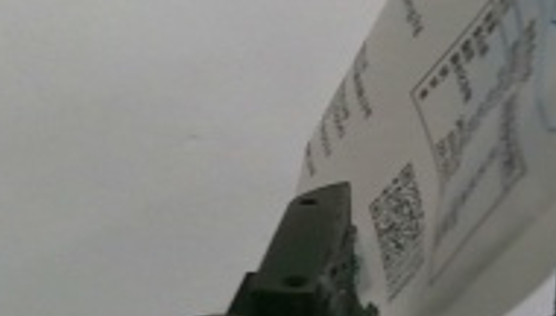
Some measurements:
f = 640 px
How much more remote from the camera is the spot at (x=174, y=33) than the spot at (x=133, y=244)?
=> 4.8 centimeters
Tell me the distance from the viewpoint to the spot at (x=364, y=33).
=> 24.6 centimeters
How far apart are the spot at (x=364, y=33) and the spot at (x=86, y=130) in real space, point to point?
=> 10.6 centimeters
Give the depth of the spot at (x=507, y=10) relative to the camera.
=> 9.1 centimeters
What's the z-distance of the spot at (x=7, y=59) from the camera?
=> 21.6 centimeters
